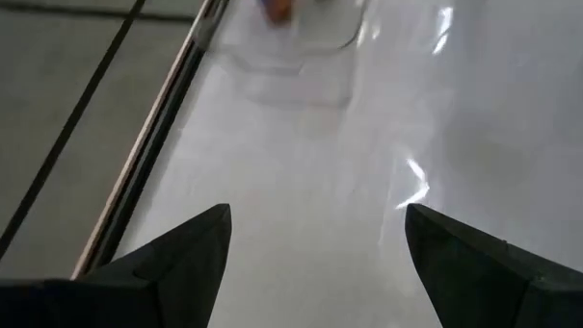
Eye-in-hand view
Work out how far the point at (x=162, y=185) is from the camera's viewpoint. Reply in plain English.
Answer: Depth: 38.4 centimeters.
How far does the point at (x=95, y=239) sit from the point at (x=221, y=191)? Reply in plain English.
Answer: I'd say 15.3 centimeters.
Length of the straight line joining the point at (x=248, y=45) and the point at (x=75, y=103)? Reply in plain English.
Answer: Around 165.6 centimeters, point to point.
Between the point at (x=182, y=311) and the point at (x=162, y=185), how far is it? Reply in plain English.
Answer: Estimated: 34.1 centimeters.
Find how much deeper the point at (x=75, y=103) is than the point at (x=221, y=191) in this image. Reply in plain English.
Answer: Just about 130.5 centimeters.
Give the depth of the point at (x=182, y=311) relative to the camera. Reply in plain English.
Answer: About 7.0 centimeters.
